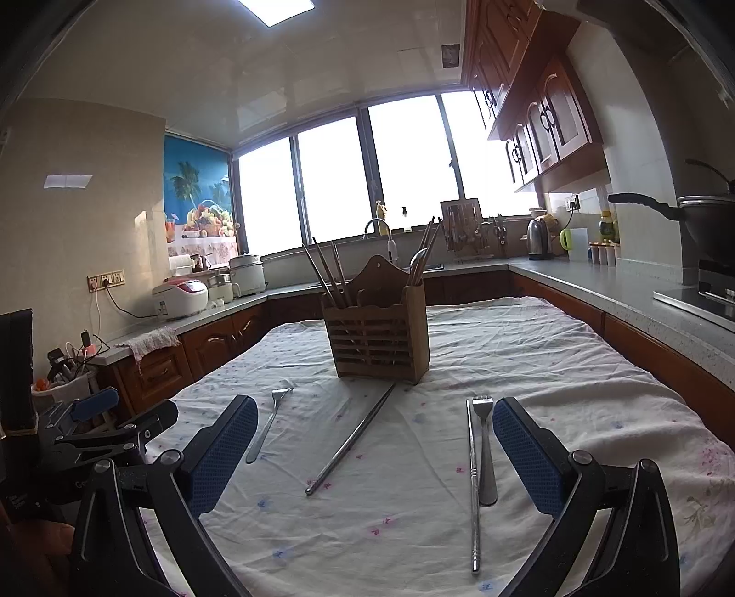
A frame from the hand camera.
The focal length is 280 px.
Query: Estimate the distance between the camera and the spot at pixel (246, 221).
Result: 2.42 metres.
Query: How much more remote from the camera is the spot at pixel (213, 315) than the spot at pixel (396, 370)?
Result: 0.84 metres.
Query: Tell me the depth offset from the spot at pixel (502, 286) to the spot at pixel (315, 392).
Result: -0.96 metres.
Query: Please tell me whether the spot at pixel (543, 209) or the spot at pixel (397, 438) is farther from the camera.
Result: The spot at pixel (543, 209).
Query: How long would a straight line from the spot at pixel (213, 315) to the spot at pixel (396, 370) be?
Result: 1.18 metres.
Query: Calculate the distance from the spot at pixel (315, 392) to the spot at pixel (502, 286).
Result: 1.26 metres.
